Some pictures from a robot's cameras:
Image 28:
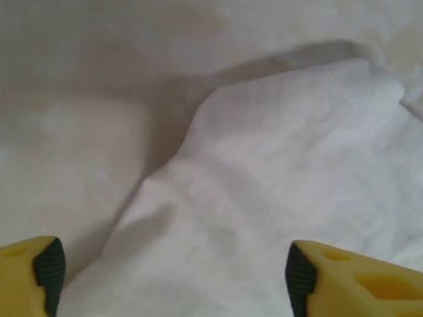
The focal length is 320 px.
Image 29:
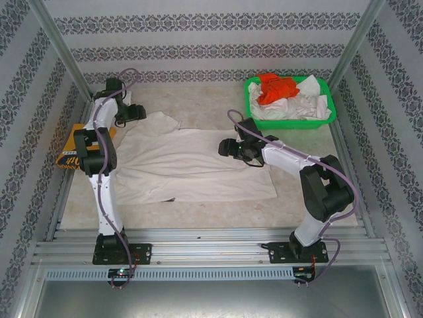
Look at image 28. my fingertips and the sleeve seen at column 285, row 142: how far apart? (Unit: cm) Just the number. 8.2
